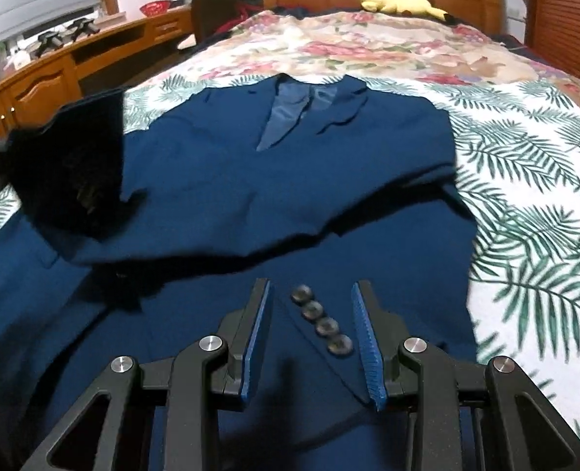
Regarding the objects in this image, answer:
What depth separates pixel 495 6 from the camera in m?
1.03

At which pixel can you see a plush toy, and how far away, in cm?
[400,0], 111.6 cm

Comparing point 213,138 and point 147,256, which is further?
point 213,138

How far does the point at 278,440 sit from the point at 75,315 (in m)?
0.15

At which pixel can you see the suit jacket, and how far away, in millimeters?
[231, 189], 251 millimeters

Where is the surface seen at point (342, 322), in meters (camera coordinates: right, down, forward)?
(0.029, 0.049, 0.163)

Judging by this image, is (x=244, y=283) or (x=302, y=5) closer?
(x=244, y=283)

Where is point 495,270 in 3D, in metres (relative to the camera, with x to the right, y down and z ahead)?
(0.150, 0.030, 0.185)

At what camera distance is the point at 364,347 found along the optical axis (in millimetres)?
88

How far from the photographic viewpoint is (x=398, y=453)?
104 mm

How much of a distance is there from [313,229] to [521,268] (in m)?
0.16

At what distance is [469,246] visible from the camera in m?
0.18

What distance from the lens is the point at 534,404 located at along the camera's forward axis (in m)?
0.05

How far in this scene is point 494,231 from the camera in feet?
0.69

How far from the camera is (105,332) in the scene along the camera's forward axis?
15.8 cm

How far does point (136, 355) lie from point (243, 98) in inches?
17.28

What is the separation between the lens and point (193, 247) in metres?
0.19

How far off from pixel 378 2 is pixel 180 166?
1.48 metres

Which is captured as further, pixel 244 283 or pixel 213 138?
pixel 213 138

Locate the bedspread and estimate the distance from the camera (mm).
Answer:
(564,204), 207 mm
